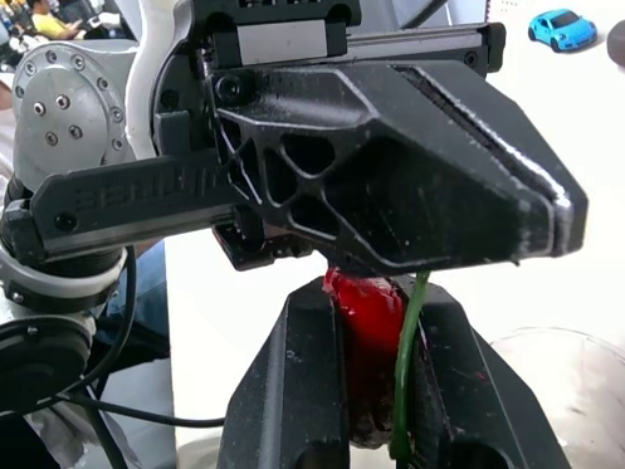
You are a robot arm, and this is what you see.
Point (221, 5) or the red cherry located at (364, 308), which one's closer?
red cherry located at (364, 308)
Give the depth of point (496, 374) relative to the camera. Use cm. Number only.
6.4
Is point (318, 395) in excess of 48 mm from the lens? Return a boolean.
true
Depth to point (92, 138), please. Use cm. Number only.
19.2
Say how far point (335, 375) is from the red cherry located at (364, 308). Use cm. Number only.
1.5
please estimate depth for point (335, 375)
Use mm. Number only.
63
